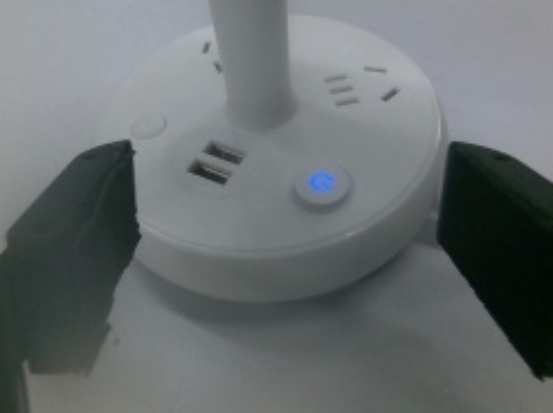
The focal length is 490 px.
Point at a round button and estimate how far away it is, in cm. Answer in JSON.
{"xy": [322, 180], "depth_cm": 13.4}
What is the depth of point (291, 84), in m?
0.15
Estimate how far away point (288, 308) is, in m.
0.14
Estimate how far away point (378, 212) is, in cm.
12.8
